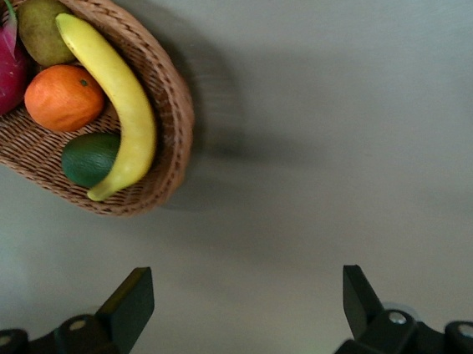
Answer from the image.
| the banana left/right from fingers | 17 cm left |
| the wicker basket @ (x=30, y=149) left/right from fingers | 29 cm left |
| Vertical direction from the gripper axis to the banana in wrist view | up |
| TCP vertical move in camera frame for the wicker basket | up |
